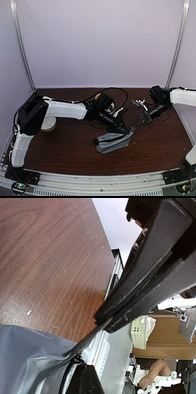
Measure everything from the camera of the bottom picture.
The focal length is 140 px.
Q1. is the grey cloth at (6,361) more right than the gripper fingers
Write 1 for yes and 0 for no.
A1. 0

